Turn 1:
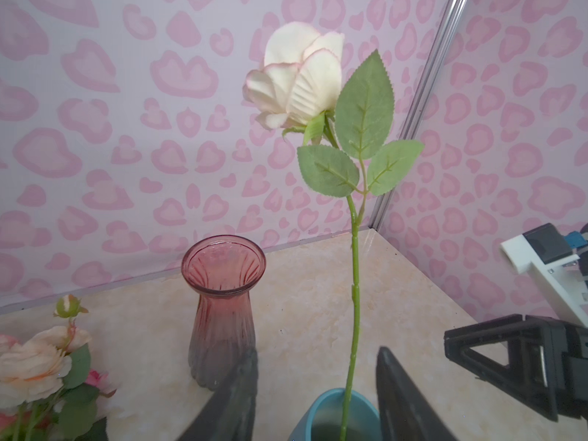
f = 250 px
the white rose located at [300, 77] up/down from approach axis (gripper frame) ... up by 0.091 m
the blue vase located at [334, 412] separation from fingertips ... 0.171 m
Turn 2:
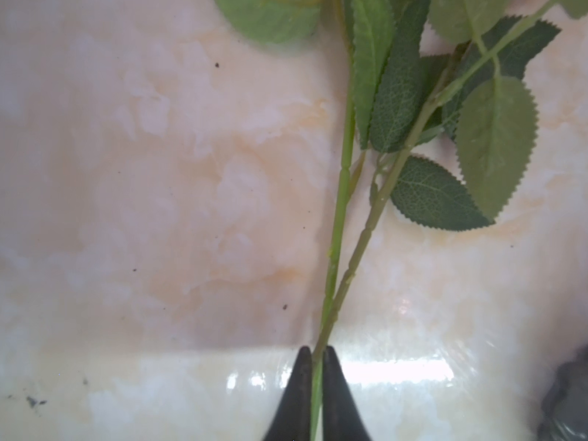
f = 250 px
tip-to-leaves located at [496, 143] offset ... right by 0.067 m / up by 0.070 m / forward by 0.030 m
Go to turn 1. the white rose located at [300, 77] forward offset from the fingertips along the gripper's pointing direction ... 0.092 m
